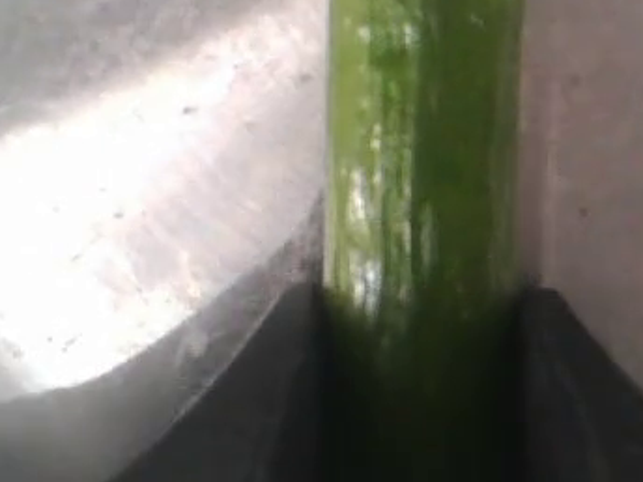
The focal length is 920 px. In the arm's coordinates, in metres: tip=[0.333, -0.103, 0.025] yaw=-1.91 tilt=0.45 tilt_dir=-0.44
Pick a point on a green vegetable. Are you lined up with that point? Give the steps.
Green vegetable: pixel (425, 135)
Spot straight below the gripper: (421, 357)
Gap right in the image ≈ -0.001 m
Gap up in the image ≈ 0.027 m
Image right, in the arm's axes = (cos(yaw), sin(yaw)) = (cos(-1.91), sin(-1.91)) = (-0.333, -0.943)
Image up, in the arm's axes = (-sin(yaw), cos(yaw)) = (0.943, -0.333)
Move = gap right × image right + gap up × image up = -0.001 × (-0.333, -0.943) + 0.027 × (0.943, -0.333) = (0.026, -0.008) m
Target = tip + move = (0.333, -0.103) + (0.026, -0.008) = (0.359, -0.111) m
Distance to move = √(0.026² + (-0.008)²) = 0.027 m
Lined up (within 0.02 m)? 0.027 ≥ 0.02, so no
